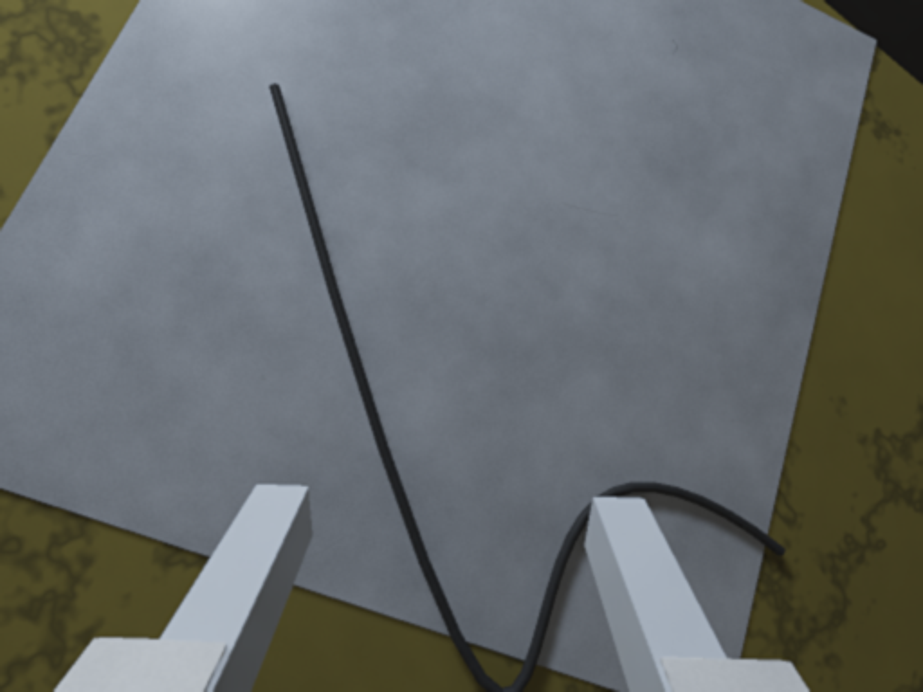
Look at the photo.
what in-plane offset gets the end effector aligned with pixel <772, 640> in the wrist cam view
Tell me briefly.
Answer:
Go 12.9 centimetres right and 9.0 centimetres down.
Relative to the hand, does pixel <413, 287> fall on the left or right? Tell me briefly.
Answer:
Left, that's it.
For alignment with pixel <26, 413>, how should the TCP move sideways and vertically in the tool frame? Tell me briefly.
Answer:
That's 14.4 centimetres left and 1.2 centimetres up.
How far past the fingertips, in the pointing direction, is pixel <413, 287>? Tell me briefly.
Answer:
7.8 centimetres.
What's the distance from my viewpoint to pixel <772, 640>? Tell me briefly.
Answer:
That's 19.7 centimetres.
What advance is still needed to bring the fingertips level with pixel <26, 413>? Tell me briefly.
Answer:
3.3 centimetres from the fingertips.
